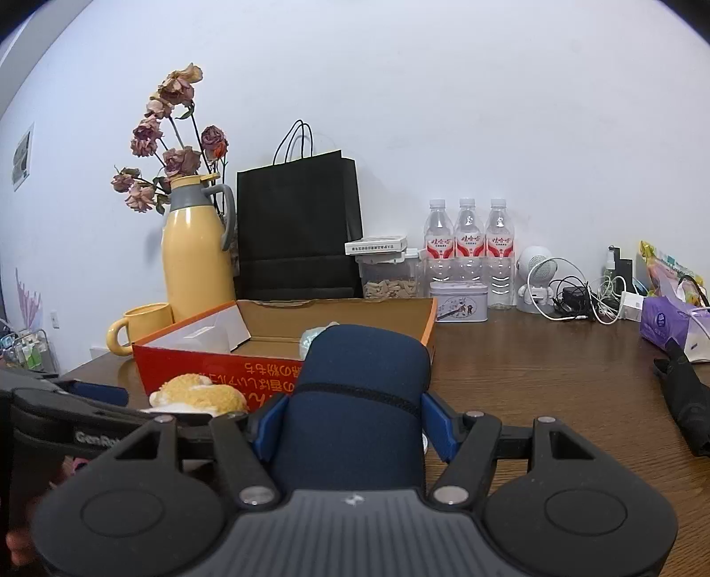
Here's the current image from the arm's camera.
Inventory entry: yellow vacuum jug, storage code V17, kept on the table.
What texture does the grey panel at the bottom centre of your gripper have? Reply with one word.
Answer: Ridged
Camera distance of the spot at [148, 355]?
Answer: 0.318 m
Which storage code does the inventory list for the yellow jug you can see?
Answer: Storage code V17
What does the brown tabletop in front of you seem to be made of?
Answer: It seems to be made of wood or a wood-look material.
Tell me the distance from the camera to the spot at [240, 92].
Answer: 0.677 m
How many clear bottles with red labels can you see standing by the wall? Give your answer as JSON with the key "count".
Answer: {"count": 3}
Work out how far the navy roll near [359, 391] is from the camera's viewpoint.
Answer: 0.125 m
